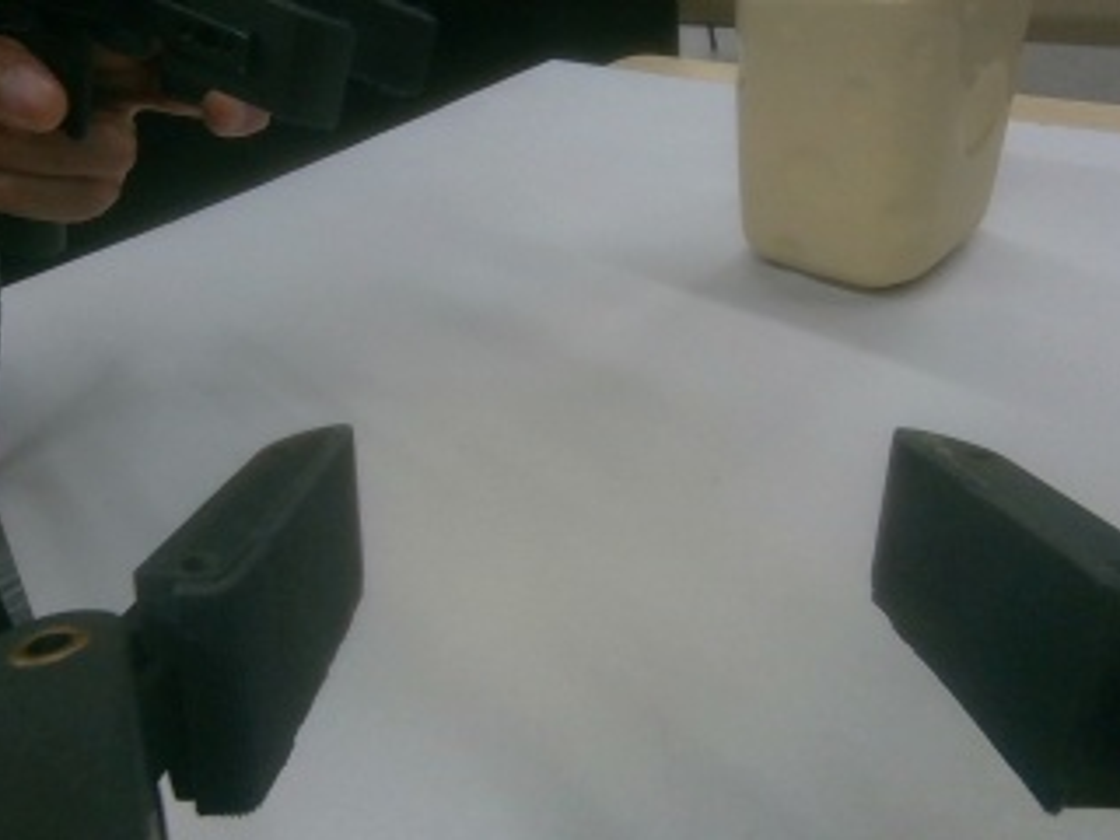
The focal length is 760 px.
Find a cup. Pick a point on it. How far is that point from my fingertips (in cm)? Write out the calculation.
Where the fingertips would meet: at (608, 464), depth: about 11.2 cm
Cup: at (869, 134), depth: about 26.4 cm
Forward = object depth - fingertip depth = 26.4 - 11.2 = 15.2 cm
Right of the fingertips: about 10.3 cm
Down from the fingertips: about -10.6 cm
Straight-line distance = sqrt(forward^2 + right^2 + down^2) = sqrt(15.2^2 + 10.3^2 + (-10.6)^2) = 21.2 cm
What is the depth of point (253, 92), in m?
0.183
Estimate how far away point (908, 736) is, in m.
0.173
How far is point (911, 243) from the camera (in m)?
0.286
